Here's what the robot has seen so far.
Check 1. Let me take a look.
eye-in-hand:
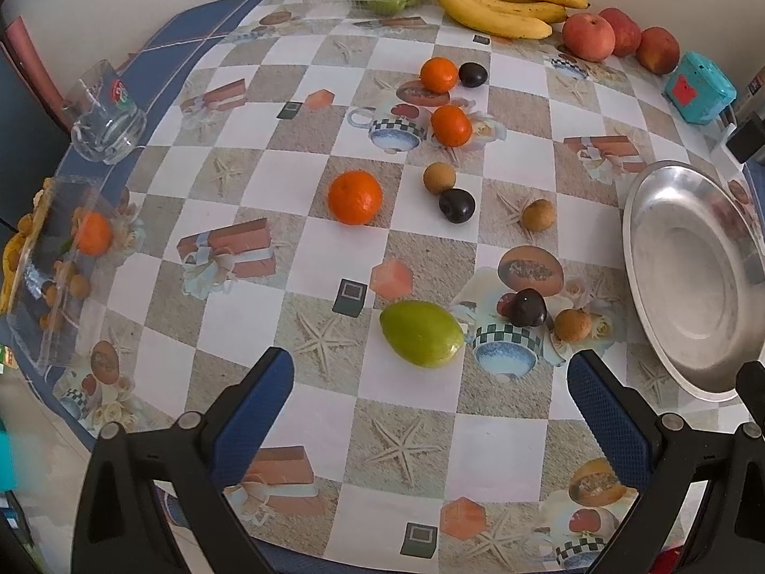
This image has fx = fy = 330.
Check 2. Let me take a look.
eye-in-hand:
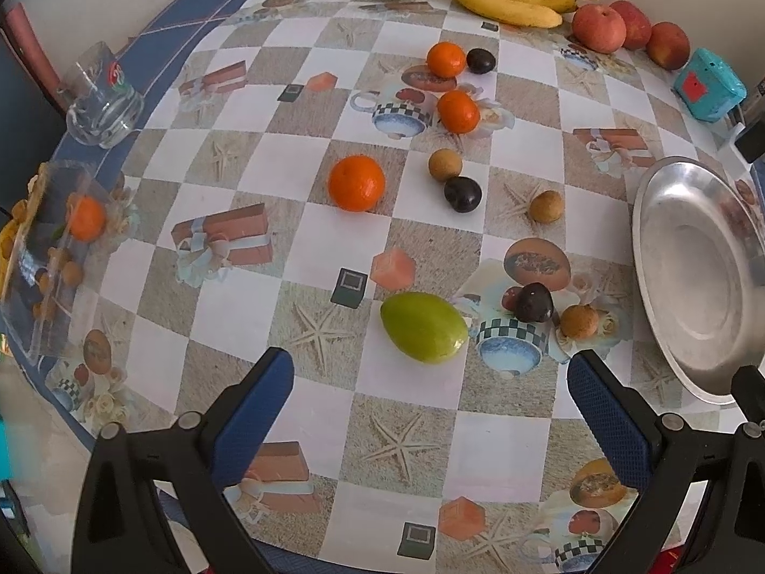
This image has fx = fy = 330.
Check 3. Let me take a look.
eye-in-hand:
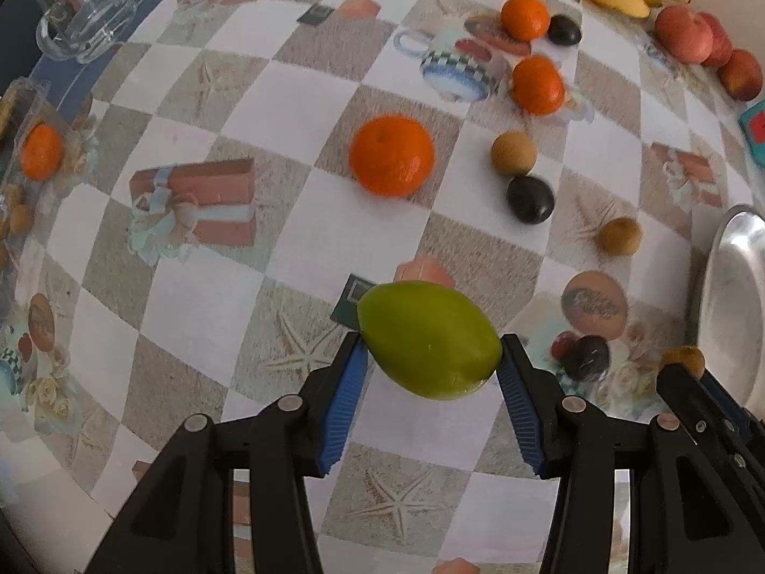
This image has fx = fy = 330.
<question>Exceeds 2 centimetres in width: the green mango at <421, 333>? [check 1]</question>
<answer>yes</answer>
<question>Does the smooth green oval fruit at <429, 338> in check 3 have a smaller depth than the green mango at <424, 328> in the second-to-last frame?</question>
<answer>yes</answer>
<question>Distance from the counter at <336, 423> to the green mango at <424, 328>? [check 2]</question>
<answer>about 8.8 centimetres</answer>
